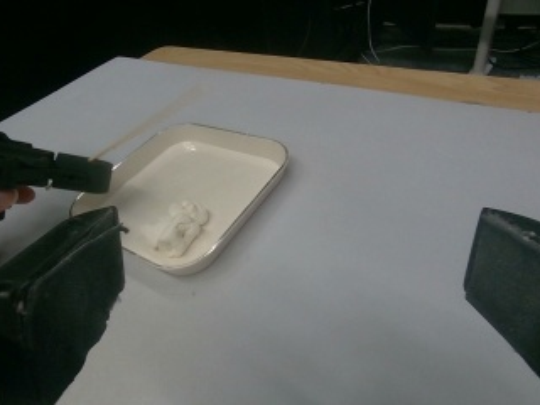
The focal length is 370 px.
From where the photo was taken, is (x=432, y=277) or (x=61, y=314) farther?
(x=432, y=277)

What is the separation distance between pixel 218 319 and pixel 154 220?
4.42 inches

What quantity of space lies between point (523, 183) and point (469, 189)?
3.6 cm

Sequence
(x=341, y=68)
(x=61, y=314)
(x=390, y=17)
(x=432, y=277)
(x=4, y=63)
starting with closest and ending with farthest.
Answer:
1. (x=61, y=314)
2. (x=432, y=277)
3. (x=341, y=68)
4. (x=4, y=63)
5. (x=390, y=17)

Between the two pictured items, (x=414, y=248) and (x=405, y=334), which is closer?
(x=405, y=334)

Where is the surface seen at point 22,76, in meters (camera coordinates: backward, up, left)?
(-1.013, 0.360, 0.707)

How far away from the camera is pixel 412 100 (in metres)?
0.365

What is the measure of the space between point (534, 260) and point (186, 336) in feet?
0.629

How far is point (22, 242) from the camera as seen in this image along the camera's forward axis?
0.306 meters

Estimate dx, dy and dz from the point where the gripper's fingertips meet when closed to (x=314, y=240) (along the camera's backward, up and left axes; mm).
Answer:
(-145, -20, -26)

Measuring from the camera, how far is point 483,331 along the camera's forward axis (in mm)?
195

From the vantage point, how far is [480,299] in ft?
0.280

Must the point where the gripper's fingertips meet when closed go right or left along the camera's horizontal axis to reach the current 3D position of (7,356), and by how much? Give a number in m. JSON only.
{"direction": "left", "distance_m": 0.046}

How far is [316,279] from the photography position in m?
0.234

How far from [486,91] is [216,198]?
303mm

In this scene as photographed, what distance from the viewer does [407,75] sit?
444mm

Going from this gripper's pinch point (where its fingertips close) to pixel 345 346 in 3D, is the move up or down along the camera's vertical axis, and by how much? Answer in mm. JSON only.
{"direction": "down", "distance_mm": 72}

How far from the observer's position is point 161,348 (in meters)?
0.216

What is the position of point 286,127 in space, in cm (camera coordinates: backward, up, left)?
(-36.9, 7.5, -1.6)

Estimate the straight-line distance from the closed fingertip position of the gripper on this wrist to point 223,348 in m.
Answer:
0.128

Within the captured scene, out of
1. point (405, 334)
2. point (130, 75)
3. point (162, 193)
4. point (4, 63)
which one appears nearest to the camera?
point (405, 334)

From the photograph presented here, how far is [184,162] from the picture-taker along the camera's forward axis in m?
0.351

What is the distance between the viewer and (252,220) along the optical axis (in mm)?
281

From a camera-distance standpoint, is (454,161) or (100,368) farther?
(454,161)

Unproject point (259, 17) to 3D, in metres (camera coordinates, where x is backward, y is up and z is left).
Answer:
(-1.501, 0.760, 0.046)

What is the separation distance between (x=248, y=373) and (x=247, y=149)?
7.89 inches

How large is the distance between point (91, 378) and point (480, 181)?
290mm
